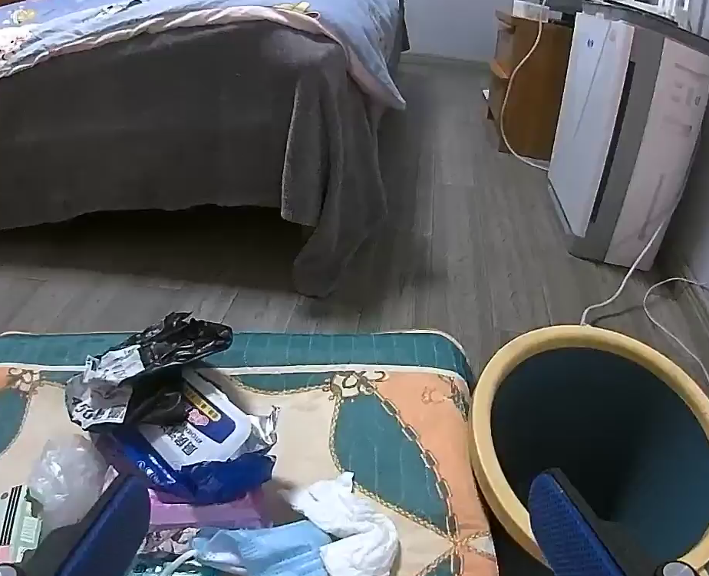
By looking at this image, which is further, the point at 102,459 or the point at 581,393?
the point at 581,393

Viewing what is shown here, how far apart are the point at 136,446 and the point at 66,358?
176 millimetres

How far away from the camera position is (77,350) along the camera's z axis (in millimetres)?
410

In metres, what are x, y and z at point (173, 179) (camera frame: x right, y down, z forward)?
(-0.341, -0.213, 0.838)

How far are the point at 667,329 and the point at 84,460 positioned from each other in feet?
3.354

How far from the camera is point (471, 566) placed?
0.862 feet

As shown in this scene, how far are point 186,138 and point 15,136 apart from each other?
1.540 ft

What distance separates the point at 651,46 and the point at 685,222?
1.412 ft

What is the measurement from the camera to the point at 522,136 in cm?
151.7

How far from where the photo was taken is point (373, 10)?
97.5 cm

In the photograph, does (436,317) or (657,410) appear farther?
(436,317)

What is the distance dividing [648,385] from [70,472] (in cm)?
51.4

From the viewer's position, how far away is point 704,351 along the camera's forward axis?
0.767 m

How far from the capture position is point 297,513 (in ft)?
0.939

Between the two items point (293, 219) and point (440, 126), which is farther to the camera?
point (440, 126)

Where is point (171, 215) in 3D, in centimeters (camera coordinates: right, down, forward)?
(-45.4, -19.0, 111.3)

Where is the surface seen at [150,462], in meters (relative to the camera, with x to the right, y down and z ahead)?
(-0.139, 0.115, 0.283)

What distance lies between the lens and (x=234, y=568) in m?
0.236

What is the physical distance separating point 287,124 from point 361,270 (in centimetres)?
33.7

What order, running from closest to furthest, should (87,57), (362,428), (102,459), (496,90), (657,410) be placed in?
(102,459) → (362,428) → (657,410) → (87,57) → (496,90)

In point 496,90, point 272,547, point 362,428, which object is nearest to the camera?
point 272,547

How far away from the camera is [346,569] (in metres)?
0.238

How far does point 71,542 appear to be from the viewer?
6.7 centimetres
